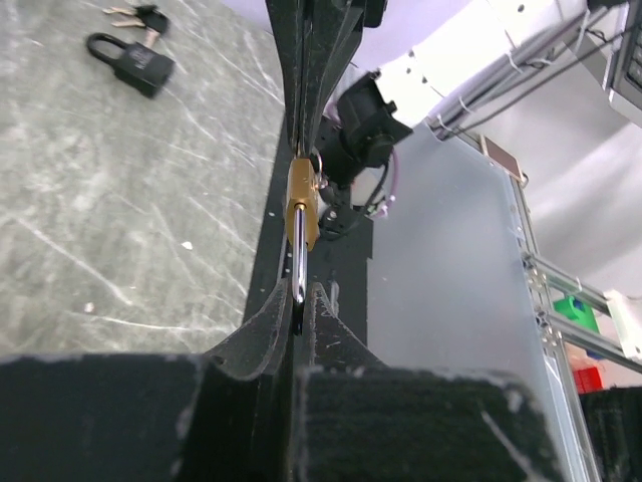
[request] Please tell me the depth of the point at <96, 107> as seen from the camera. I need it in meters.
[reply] The depth is 0.408 meters.
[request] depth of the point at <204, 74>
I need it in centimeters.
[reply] The depth is 51.5 centimeters.
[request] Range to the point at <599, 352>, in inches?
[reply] Maybe 30.1 inches.
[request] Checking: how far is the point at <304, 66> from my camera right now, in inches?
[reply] It's roughly 7.2 inches from the lens.
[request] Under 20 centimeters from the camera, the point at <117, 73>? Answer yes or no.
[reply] No.
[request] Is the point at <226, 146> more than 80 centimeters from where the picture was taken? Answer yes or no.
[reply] No.
